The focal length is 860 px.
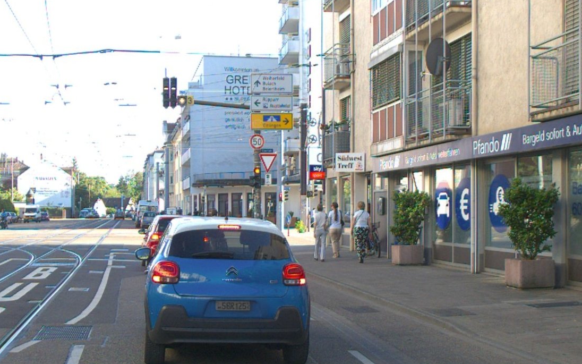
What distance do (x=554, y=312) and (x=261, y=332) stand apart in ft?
19.5

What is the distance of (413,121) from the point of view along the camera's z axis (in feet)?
73.2

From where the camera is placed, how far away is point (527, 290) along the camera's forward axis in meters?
15.5

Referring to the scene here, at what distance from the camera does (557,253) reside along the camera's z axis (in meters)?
16.0

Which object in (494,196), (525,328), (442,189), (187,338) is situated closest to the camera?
(187,338)

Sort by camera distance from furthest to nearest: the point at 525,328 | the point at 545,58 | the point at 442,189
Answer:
the point at 442,189 → the point at 545,58 → the point at 525,328

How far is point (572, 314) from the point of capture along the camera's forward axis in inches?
477

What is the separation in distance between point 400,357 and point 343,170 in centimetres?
1936

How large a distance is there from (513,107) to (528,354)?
9204 mm

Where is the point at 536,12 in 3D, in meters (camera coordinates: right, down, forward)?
(4.76, -3.14, 17.00)

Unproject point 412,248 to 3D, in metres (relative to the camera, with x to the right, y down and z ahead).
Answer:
(3.15, 1.64, 22.36)

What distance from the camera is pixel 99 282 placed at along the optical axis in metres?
19.1

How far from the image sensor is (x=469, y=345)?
10367 millimetres

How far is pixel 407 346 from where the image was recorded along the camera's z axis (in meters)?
10.4

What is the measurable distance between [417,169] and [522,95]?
6.57 m

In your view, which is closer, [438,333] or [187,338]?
[187,338]

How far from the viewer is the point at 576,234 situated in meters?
15.7

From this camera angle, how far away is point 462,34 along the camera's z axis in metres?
20.7

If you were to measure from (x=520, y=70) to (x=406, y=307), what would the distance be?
20.5 feet

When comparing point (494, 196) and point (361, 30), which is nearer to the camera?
point (494, 196)

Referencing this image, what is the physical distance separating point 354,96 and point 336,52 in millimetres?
3291

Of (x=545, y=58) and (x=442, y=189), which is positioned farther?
(x=442, y=189)

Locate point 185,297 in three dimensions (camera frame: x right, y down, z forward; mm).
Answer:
(-1002, 1043, 8098)
